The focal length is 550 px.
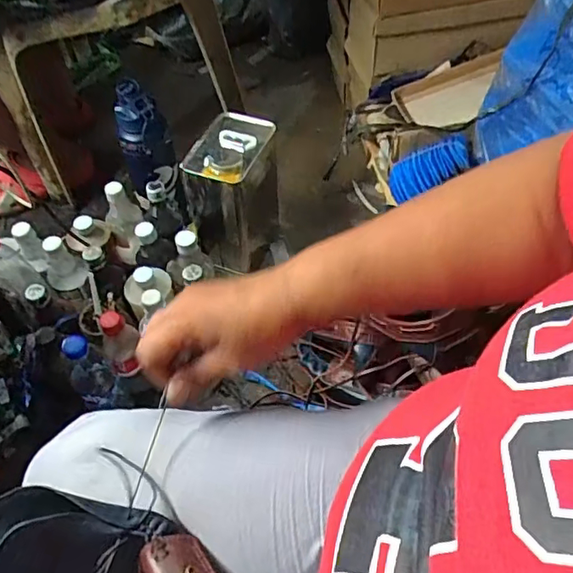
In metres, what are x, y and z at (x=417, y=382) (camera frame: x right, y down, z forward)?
(0.174, 0.128, 0.726)

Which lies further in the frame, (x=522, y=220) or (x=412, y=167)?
(x=412, y=167)

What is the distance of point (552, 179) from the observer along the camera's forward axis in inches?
12.69

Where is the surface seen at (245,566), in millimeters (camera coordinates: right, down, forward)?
(-26, 179, 342)

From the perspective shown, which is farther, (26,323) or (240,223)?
(240,223)

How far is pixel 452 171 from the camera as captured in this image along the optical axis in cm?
79.1

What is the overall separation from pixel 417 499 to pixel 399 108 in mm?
909

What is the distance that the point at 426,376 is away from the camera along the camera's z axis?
2.404 feet

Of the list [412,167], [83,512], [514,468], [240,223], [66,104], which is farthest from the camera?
[66,104]

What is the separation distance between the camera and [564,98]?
0.646 m

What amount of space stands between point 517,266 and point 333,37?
104.0cm

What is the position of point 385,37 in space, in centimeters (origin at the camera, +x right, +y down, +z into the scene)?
(17.3, -43.4, 97.6)

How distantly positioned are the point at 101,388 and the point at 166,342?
0.456 metres

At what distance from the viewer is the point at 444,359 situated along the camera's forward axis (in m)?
0.646

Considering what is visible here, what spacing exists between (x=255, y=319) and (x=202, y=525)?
5.45 inches

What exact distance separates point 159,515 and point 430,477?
0.653ft

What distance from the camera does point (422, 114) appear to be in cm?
106.5

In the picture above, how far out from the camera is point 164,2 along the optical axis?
88.5cm

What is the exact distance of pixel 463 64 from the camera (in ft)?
3.331

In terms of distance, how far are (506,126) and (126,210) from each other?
0.603 m

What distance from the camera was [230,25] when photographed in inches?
56.45

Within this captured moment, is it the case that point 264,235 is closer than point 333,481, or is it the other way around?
point 333,481

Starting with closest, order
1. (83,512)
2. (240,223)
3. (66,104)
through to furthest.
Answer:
(83,512) → (240,223) → (66,104)
